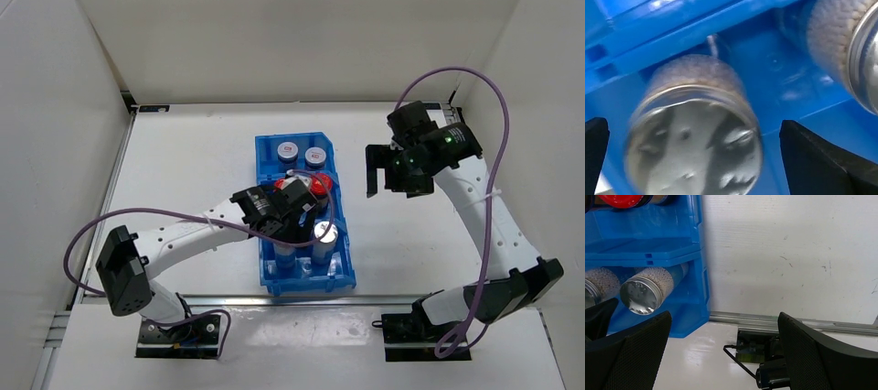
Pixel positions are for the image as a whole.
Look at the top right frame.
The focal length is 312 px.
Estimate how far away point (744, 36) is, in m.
0.260
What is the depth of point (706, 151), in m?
0.122
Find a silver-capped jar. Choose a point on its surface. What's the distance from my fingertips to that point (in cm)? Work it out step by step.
Where the fingertips would meet: pixel (692, 126), depth ≈ 14.9 cm
Silver-capped jar: pixel (692, 163), depth ≈ 12.4 cm
Ahead = object depth - fingertip depth = 12.4 - 14.9 = -2.5 cm
Right of the fingertips ≈ 0.1 cm
Down from the fingertips ≈ 1.2 cm
Total distance = √(ahead² + right² + down²) = √((-2.5)² + 0.1² + 1.2²) = 2.8 cm
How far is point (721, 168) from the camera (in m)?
0.125
